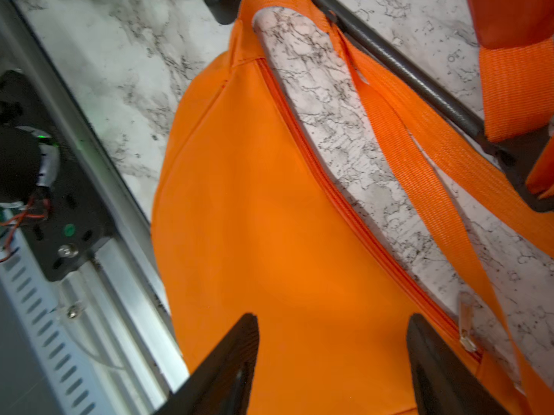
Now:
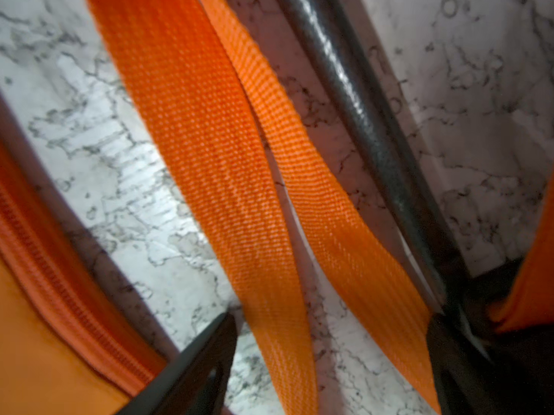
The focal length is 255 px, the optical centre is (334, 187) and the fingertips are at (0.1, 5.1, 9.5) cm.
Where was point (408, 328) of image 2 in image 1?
[497, 190]
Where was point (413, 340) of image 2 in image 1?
[502, 196]
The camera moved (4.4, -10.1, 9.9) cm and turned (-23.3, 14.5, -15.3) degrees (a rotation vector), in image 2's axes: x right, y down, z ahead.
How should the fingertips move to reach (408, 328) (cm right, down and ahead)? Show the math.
Match in image 1: (497, 190)
Lens distortion: small
Corrected for the turn = (497, 190) rotated by (23.3, -14.5, 15.3) degrees = (430, 121)
Disparity in y = 121 - 328 = -207 px
Pixels from centre = 121 - 187 = -66 px
Depth = (focal length × move down - pixels from centre × move ahead) / disparity = (255 × (-10.1) - (-66) × 9.9) / (-207) = (-2575.5 - (-653.4)) / (-207) = -1922.1 / (-207) = 9.3 cm
Right of the camera ≈ 2.7 cm
Down from the camera ≈ 4.8 cm
From the fingertips = (right, down, depth) - fingertips = (2.7, 4.8, 9.3) - (0.1, 5.1, 9.5) = (2.6, -0.3, -0.2) cm
Between the fingers? maybe
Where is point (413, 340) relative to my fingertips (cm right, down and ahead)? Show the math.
Match in image 1: (502, 196)
Lens distortion: small
Corrected for the turn = (502, 196) rotated by (23.3, -14.5, 15.3) degrees = (431, 128)
Disparity in y = 128 - 340 = -212 px
Pixels from centre = 128 - 187 = -59 px
Depth = (focal length × move down - pixels from centre × move ahead) / disparity = (255 × (-10.1) - (-59) × 9.9) / (-212) = (-2575.5 - (-584.1)) / (-212) = -1991.4 / (-212) = 9.4 cm
Right of the camera ≈ 2.9 cm
Down from the camera ≈ 5.3 cm
From the fingertips = (right, down, depth) - fingertips = (2.9, 5.3, 9.4) - (0.1, 5.1, 9.5) = (2.8, 0.2, -0.1) cm
Between the fingers? maybe
